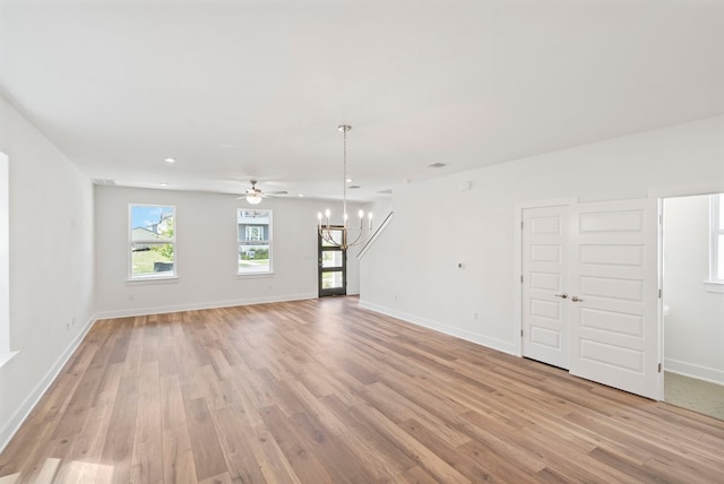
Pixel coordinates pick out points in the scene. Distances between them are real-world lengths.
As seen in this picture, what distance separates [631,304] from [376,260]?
4.76m

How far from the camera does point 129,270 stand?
6852mm

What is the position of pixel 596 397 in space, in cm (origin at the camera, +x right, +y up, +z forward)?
(239, -158, 330)

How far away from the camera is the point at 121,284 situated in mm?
6770

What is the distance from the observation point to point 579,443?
8.30 feet

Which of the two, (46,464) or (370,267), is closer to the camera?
(46,464)

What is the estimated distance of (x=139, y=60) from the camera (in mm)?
2004

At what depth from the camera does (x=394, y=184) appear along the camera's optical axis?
643 centimetres

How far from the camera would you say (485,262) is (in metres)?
4.93

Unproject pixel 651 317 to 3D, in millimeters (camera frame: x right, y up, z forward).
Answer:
(2939, -765, 3303)

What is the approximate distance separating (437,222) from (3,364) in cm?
539

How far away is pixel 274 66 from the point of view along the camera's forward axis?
209 cm

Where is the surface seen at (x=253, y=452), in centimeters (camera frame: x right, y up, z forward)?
(-80, -157, 242)

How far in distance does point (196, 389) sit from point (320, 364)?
4.67 ft

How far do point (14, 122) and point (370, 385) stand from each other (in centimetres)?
403

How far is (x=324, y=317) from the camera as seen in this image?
680 centimetres

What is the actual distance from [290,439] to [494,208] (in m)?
3.96

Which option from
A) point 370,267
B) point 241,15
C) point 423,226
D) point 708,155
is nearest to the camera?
point 241,15

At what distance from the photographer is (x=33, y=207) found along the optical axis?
3.14 m

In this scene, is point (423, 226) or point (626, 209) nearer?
point (626, 209)

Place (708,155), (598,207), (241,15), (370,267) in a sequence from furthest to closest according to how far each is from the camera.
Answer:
(370,267) → (598,207) → (708,155) → (241,15)

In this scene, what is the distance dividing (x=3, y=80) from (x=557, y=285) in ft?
18.1

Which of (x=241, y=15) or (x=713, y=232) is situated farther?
(x=713, y=232)
